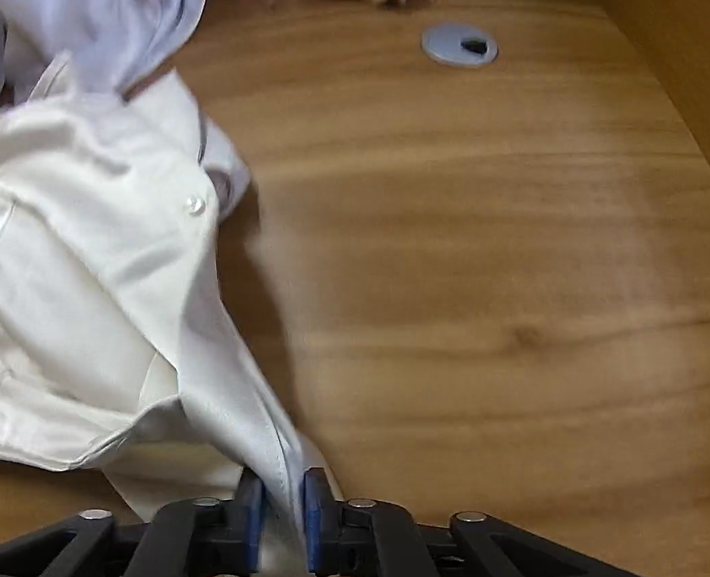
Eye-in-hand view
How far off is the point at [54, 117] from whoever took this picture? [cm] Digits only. 24.3
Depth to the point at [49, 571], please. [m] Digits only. 0.055
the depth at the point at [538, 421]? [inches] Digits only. 8.9
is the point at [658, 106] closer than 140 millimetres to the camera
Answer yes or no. No
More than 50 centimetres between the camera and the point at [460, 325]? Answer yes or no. No
